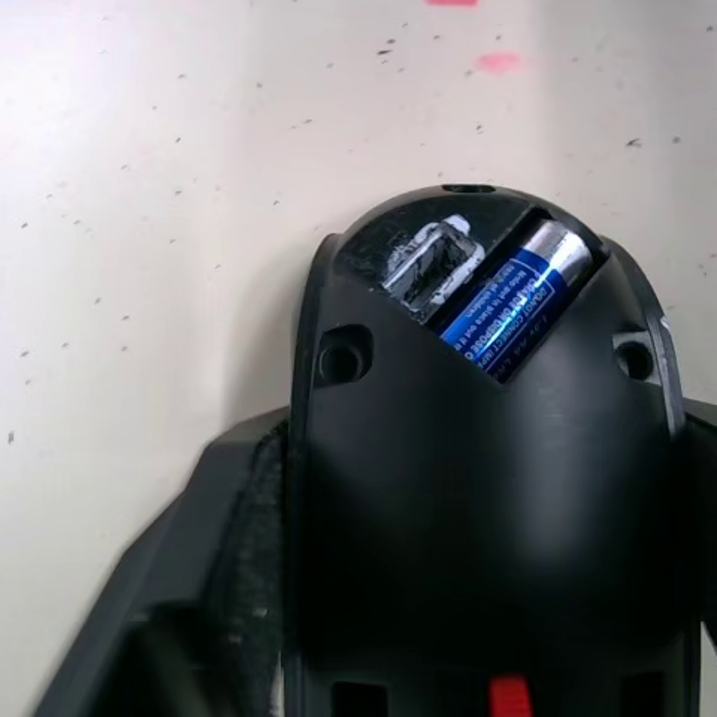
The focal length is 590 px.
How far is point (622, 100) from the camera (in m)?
0.128
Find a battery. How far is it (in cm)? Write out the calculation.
Location: (514, 309)
Edge pixels: (494, 273), (551, 323)
Apparent size = sqrt((551 - 494)^2 + (323 - 273)^2) = 76 px
True size ≈ 1.2 cm
Depth = focal length * true size / apparent size = 590 * 1.2 / 76 = 9.3 cm
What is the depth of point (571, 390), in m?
0.082
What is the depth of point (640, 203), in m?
0.122
